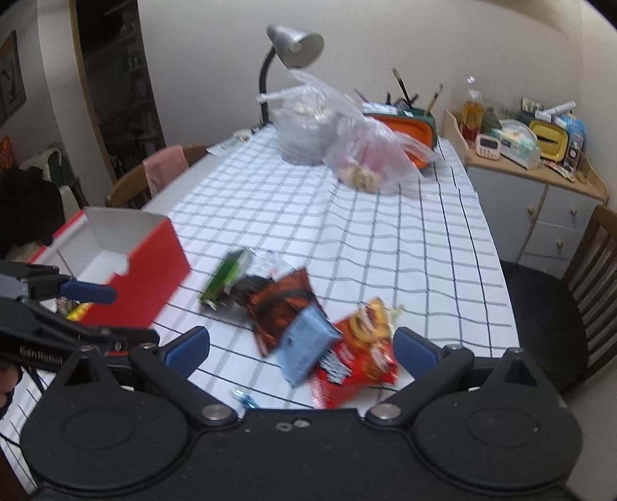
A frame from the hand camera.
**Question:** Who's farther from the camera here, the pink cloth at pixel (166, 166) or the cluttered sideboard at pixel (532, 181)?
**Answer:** the pink cloth

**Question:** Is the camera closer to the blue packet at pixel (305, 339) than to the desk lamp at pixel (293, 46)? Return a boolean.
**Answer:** true

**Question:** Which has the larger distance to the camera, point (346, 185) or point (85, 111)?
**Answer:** point (85, 111)

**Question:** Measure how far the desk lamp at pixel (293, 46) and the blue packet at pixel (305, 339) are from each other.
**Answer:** 70.3 centimeters

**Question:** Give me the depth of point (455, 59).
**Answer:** 68.2 centimeters

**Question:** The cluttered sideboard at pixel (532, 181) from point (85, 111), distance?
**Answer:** 251.9 centimeters

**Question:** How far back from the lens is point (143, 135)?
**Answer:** 269.4 centimeters

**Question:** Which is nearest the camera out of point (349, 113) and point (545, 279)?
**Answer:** point (349, 113)

